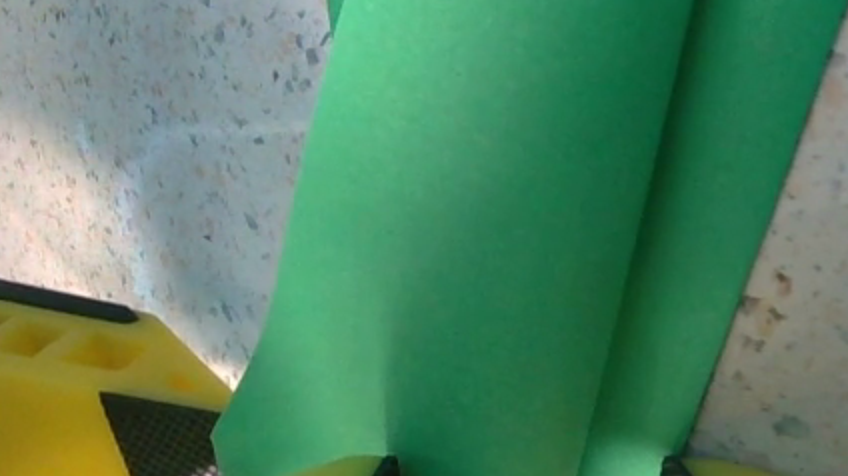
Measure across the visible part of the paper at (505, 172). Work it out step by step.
Real size ≈ 4.6 cm
Endpoints: (318, 106), (750, 259)
Size in pixels = √((750 − 318)² + (259 − 106)²) = 458 px
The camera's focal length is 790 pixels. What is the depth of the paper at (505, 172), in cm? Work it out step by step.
Depth = focal length × real size / size in pixels = 790 × 4.6 / 458 = 7.9 cm
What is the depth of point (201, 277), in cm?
16.9
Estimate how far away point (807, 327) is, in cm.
7.8
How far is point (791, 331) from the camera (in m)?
0.079
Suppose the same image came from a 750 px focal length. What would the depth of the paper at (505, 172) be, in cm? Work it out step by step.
Depth = focal length × real size / size in pixels = 750 × 4.6 / 458 = 7.5 cm
